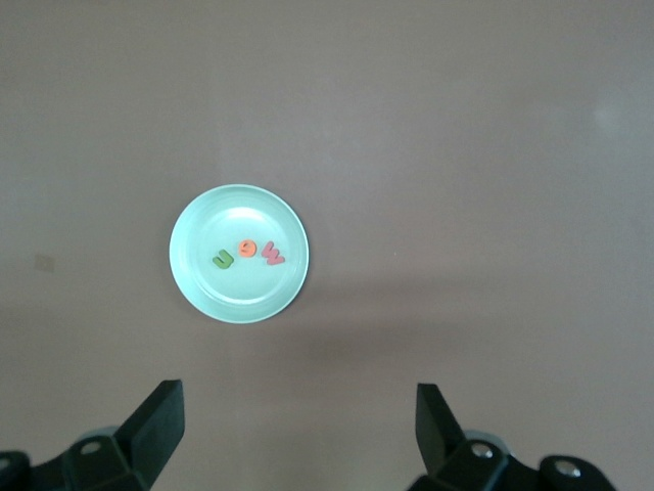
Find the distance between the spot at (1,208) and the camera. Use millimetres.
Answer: 585 millimetres, roughly.
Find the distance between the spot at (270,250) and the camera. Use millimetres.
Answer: 579 millimetres, roughly.
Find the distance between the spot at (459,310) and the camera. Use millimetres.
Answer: 589 millimetres, roughly.
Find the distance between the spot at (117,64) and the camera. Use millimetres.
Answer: 561 millimetres, roughly.
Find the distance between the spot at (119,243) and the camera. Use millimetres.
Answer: 588 millimetres, roughly.
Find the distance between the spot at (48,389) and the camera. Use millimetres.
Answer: 613 millimetres, roughly.
